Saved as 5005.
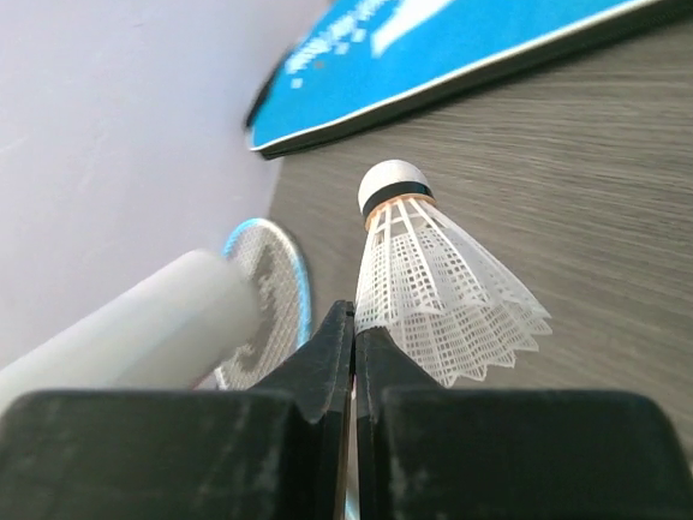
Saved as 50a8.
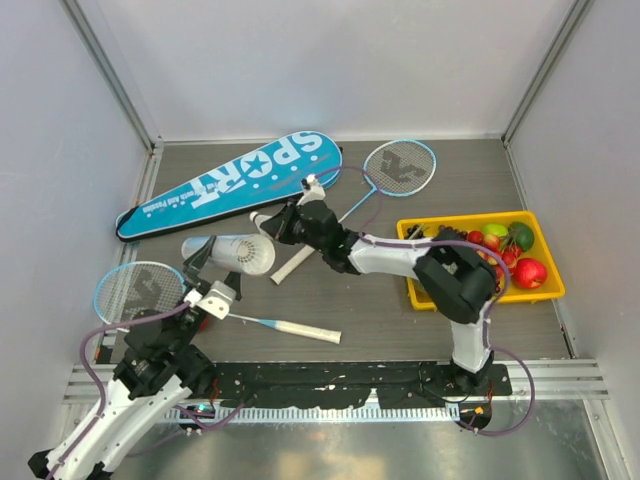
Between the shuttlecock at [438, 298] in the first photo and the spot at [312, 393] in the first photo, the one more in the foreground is the spot at [312, 393] in the first photo.
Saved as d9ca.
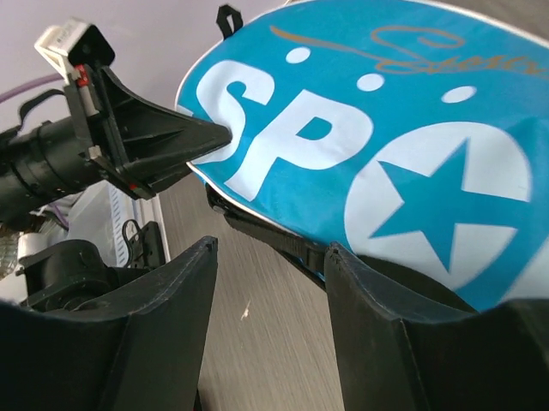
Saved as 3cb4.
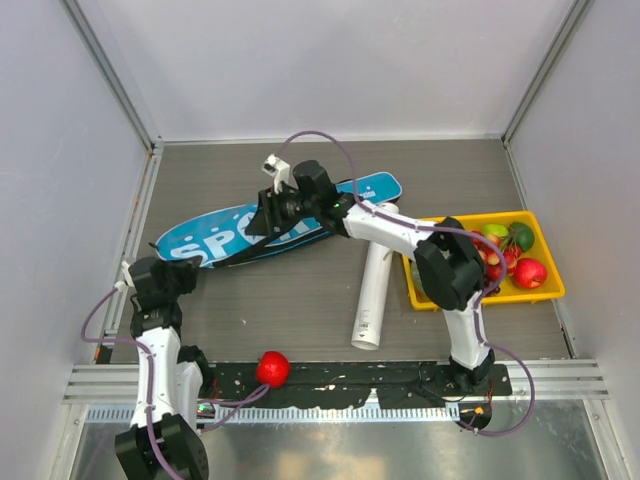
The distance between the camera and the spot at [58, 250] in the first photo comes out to 502mm.
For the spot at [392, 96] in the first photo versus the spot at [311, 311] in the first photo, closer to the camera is the spot at [392, 96] in the first photo.
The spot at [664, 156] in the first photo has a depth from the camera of 207mm.
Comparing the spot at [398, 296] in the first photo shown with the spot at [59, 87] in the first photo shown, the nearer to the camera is the spot at [398, 296] in the first photo shown.
